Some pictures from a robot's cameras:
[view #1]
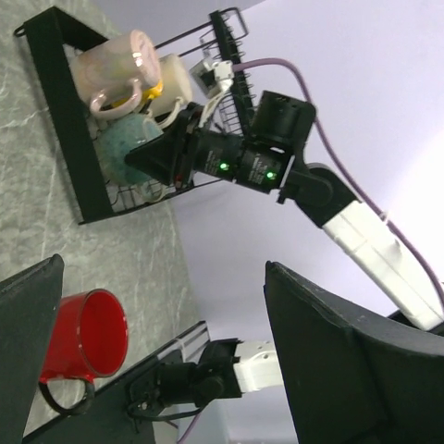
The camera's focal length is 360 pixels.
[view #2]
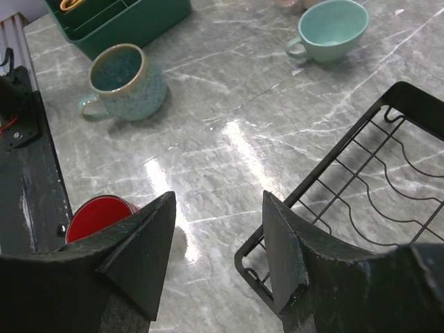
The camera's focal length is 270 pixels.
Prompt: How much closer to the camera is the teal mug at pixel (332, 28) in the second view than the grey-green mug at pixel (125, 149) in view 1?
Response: 8.4 cm

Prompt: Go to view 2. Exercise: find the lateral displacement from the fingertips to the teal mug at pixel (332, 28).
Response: right: 16.4 cm

